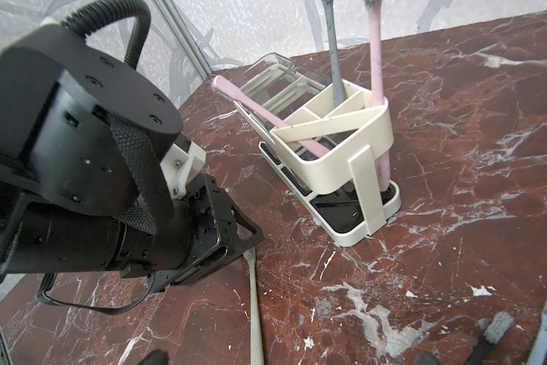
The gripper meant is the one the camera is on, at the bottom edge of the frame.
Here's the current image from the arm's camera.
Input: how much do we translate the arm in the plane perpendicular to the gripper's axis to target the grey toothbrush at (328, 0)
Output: 2.9 cm to the right and 13.3 cm up.
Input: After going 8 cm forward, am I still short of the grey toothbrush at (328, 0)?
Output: Yes.
